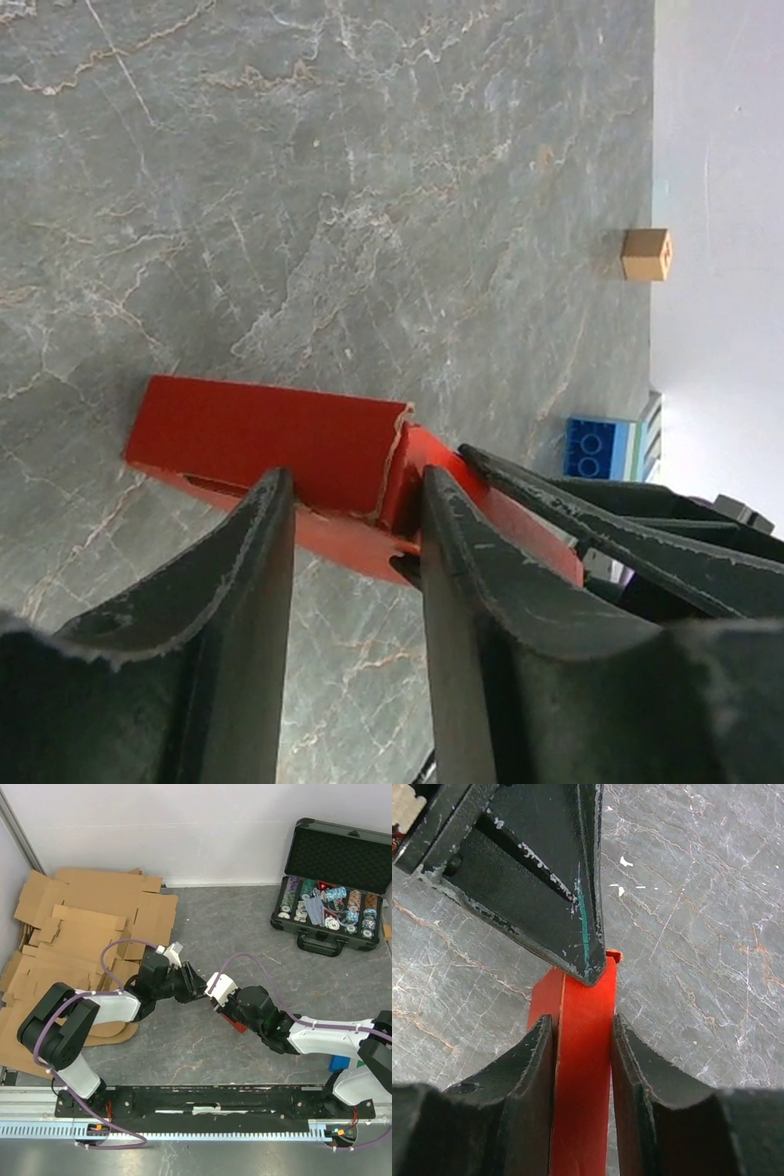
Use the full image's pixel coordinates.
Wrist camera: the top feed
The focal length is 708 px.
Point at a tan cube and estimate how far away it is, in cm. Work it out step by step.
Location: (646, 255)
Endpoints: (647, 229), (647, 281)
Apparent size = 281 - 229 = 52 px
Physical size ≈ 4.1 cm
Distance from the camera = focal length * physical size / apparent size = 708 * 4.1 / 52 = 55.8 cm
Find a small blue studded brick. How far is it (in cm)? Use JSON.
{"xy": [595, 446], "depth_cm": 48.5}
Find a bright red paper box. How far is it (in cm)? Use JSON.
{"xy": [249, 429], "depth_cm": 16.3}
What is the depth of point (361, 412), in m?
0.148
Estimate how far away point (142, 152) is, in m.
0.178
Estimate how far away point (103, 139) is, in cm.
16.8
